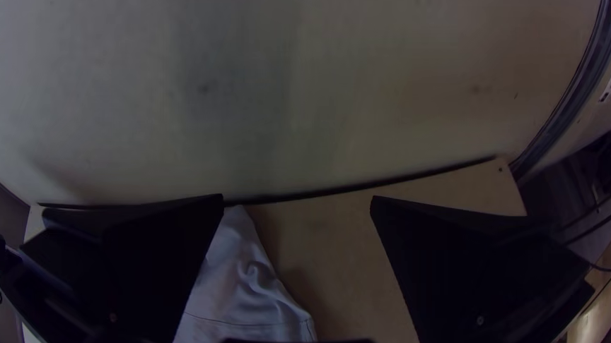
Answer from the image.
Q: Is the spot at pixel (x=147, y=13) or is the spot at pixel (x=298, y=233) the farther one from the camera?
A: The farther one is the spot at pixel (x=298, y=233).
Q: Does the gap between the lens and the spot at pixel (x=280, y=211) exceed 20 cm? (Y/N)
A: Y.
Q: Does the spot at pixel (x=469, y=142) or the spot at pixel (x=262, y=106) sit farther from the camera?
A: That's the spot at pixel (x=469, y=142).
